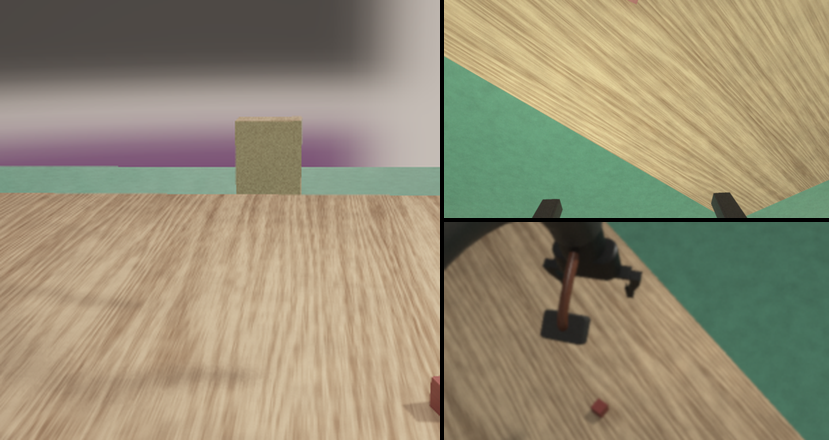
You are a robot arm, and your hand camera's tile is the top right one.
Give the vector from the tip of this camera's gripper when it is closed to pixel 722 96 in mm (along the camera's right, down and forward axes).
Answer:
(166, -83, 250)

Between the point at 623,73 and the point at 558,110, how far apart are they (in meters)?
0.153

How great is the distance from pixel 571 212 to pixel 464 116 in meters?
1.254

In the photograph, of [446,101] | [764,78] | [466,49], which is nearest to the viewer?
[466,49]

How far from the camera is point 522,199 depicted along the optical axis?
5.648ft

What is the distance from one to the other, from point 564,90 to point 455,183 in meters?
1.916

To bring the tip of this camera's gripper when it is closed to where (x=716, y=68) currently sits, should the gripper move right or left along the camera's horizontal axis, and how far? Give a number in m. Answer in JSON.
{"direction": "right", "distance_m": 0.140}

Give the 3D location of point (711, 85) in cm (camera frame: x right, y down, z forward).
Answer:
(13.9, -4.4, 35.7)

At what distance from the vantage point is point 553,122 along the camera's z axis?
4.063 feet

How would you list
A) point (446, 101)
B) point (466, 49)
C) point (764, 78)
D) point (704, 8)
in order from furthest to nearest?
point (446, 101), point (764, 78), point (466, 49), point (704, 8)

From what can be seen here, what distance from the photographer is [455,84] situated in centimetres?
107.1

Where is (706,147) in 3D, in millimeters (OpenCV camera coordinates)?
(164, 91, 450)

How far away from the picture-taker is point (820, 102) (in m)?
0.385

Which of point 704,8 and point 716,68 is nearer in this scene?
point 704,8

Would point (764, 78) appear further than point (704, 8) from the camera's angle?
Yes

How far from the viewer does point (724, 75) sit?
346 mm

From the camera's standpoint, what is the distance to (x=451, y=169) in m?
1.469

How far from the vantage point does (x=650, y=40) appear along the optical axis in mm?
308

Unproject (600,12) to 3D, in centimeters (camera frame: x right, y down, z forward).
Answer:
(-5.4, -14.3, 28.4)

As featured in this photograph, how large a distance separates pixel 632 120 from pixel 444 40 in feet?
1.099

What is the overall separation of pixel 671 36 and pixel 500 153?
156.7 cm

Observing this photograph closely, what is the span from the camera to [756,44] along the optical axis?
12.41 inches

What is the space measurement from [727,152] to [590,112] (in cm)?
33.3

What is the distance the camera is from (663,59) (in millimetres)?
326

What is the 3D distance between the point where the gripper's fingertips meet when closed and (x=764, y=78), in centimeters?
34.8
